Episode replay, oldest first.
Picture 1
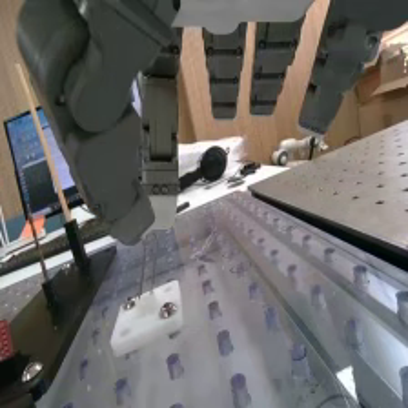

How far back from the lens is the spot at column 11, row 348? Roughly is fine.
I'd estimate 14 cm.
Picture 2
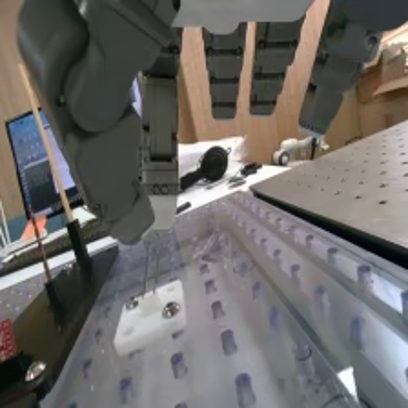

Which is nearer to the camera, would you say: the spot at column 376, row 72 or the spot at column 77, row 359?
Pretty sure it's the spot at column 77, row 359.
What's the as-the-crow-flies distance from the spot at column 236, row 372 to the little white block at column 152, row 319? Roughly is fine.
My estimate is 6 cm.
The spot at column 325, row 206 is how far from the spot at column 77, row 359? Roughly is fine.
That's roughly 21 cm.
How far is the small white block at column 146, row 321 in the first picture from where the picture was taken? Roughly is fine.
Approximately 14 cm.
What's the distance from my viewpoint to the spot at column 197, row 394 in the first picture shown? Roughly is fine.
About 10 cm from the camera.
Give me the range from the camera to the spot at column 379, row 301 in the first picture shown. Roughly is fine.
The spot at column 379, row 301 in the first picture shown sits about 11 cm away.
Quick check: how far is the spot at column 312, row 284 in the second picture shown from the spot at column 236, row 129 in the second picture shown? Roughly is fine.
roughly 260 cm
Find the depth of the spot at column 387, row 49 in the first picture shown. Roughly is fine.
283 cm, roughly.
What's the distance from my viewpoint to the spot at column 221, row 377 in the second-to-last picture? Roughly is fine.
Roughly 10 cm.
